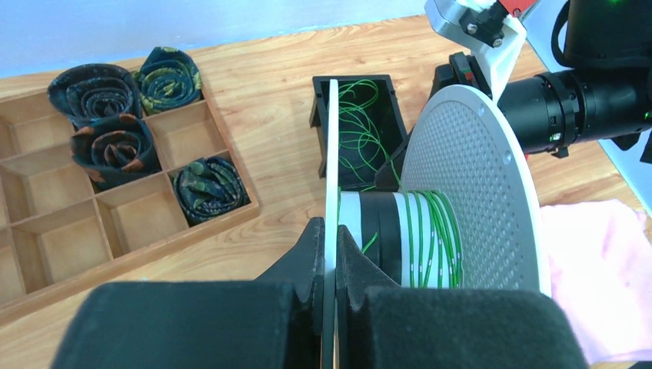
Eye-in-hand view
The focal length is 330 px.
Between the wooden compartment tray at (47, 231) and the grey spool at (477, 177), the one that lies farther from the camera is the wooden compartment tray.
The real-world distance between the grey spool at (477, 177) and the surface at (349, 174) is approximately 37 centimetres.
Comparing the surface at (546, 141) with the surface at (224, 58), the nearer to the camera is the surface at (546, 141).
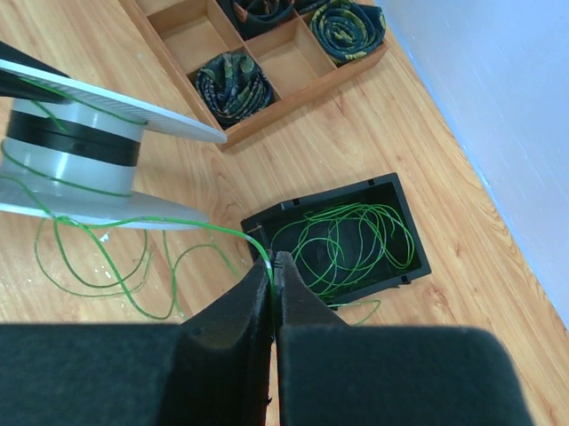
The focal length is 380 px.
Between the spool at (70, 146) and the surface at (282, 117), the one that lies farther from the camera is the surface at (282, 117).
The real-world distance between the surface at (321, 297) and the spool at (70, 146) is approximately 30 centimetres.
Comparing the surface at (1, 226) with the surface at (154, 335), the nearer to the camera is the surface at (154, 335).
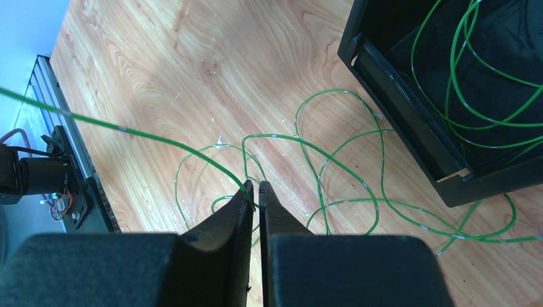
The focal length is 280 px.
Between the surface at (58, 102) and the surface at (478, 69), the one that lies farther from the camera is the surface at (58, 102).
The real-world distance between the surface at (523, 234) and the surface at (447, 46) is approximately 12 centimetres.
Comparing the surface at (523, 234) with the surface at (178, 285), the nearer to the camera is the surface at (178, 285).
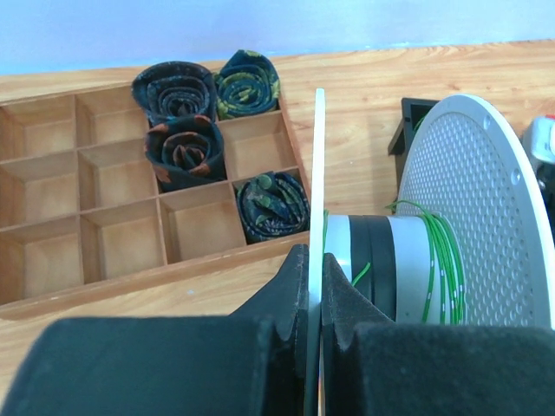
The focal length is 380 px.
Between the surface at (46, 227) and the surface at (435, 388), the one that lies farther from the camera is the surface at (46, 227).
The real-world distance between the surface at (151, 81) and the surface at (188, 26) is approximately 11 centimetres.
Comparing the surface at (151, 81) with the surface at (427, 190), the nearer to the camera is the surface at (427, 190).
